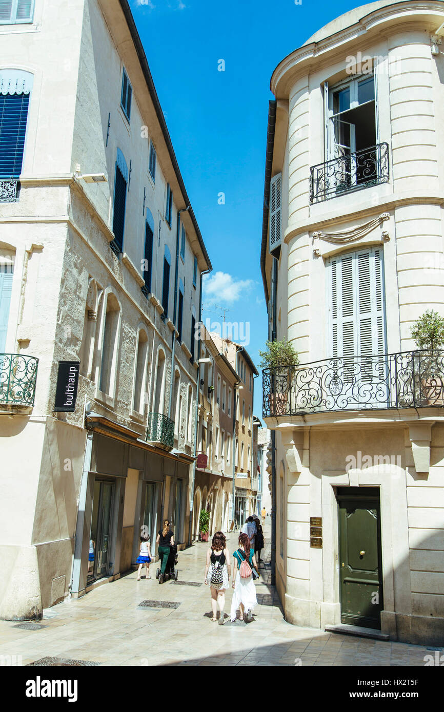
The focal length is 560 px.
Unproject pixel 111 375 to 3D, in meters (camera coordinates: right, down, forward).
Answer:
(-2.89, 0.51, 14.51)

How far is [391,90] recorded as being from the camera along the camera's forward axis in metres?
10.6

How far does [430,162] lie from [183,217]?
1621 centimetres

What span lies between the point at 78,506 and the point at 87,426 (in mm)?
1686

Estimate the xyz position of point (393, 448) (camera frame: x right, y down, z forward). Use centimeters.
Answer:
(288, 156, 935)

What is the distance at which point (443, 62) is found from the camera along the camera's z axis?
10.6 m

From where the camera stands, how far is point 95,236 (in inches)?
507

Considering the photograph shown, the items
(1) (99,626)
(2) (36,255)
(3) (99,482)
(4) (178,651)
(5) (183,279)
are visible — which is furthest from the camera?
(5) (183,279)

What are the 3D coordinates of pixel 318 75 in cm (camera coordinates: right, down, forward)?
(207, -604, 1196)

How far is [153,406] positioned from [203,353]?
11307mm

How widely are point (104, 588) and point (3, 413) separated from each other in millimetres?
5503

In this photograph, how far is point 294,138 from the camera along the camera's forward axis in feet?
39.9

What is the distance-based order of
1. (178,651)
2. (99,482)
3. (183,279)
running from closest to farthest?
(178,651), (99,482), (183,279)

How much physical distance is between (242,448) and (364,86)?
3526 cm

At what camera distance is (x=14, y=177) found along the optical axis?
450 inches

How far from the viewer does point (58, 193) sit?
11195mm

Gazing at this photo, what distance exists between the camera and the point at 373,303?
33.4ft

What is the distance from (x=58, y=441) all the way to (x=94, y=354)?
2988 millimetres

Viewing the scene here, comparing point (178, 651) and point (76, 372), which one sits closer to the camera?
point (178, 651)

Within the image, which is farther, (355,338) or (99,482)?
(99,482)

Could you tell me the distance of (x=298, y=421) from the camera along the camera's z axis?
400 inches

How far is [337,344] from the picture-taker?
1054 cm

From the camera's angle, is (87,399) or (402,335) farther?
(87,399)
